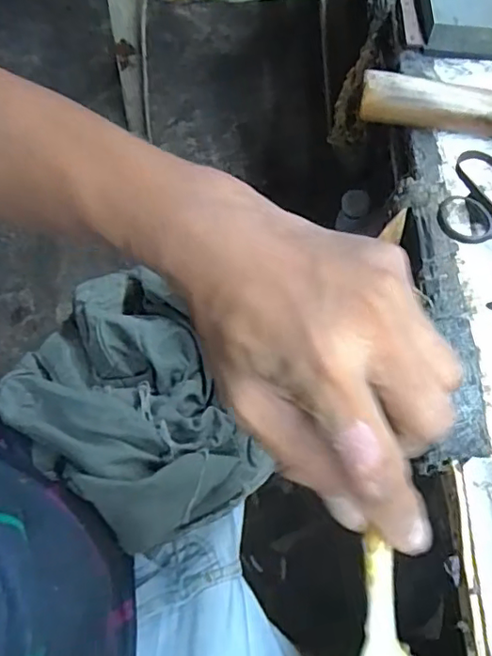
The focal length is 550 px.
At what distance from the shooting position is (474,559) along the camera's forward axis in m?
0.269

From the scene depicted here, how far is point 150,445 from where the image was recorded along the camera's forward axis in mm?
432

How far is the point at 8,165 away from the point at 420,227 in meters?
0.234

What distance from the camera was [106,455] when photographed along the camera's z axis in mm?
426

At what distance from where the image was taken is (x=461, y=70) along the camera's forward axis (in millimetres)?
389

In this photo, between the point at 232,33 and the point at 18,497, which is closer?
the point at 18,497

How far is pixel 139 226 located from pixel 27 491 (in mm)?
232

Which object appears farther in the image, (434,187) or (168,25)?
(168,25)

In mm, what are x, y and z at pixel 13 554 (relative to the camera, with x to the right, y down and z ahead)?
(-117, 114, 344)

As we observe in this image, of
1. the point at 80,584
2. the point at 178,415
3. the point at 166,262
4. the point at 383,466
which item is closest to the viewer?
the point at 383,466

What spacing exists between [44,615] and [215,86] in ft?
4.344

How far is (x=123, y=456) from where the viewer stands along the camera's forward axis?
1.398 ft

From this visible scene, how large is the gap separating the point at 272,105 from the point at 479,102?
3.615 feet

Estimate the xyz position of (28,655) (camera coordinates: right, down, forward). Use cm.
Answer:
(-10.0, 15.5, 32.5)

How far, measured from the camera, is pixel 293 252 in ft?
0.745

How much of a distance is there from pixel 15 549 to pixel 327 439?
21.6 centimetres

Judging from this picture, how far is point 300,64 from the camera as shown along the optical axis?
4.252 ft

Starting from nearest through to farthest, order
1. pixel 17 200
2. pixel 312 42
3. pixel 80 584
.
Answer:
pixel 17 200, pixel 80 584, pixel 312 42

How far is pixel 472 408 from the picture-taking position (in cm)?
28.7

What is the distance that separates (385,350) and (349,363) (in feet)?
0.057

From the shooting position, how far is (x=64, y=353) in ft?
1.648

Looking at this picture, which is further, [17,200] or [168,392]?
[168,392]

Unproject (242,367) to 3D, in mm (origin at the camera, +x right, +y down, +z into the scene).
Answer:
(0, 14, 225)
